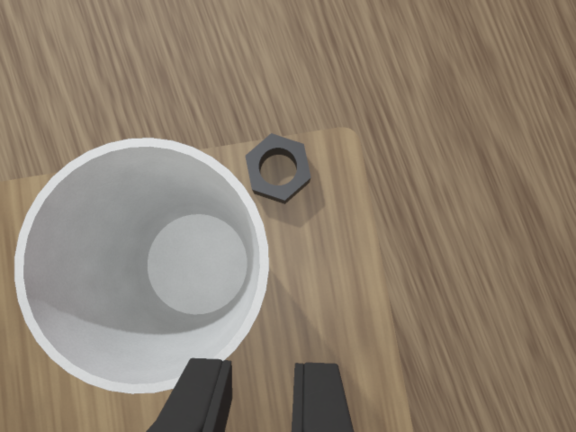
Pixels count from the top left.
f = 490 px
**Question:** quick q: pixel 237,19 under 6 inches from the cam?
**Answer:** no

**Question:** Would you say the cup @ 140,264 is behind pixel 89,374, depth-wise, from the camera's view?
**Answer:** yes

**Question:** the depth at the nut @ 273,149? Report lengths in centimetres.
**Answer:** around 26.7 centimetres

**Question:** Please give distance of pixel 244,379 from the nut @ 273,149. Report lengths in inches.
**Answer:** around 4.9 inches

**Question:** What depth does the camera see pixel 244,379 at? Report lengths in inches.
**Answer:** around 10.5 inches

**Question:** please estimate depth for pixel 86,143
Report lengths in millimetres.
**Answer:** around 281 millimetres

